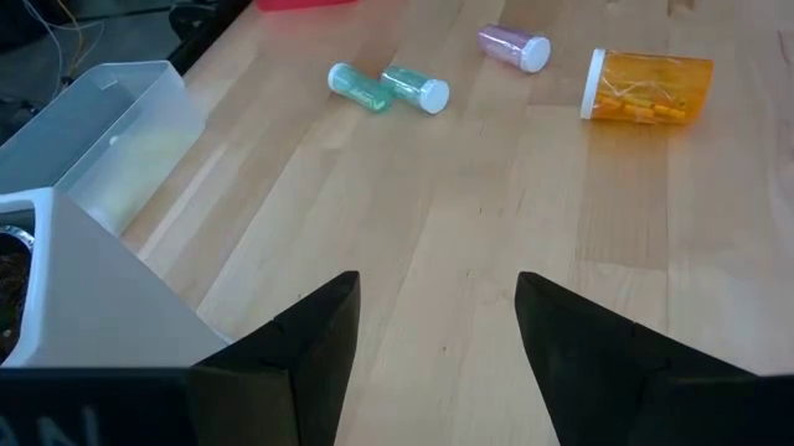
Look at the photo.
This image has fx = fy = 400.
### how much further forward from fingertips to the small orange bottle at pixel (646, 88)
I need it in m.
0.18 meters

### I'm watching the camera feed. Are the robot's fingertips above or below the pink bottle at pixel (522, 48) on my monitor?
below

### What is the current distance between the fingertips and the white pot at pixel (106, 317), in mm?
120 millimeters

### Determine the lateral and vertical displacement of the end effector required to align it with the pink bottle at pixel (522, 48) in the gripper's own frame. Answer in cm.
right 9 centimeters; up 8 centimeters

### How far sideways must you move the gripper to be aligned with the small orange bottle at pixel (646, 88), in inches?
right 6 inches

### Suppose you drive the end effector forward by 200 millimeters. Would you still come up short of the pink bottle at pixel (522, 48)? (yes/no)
yes

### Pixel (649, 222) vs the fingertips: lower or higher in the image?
higher

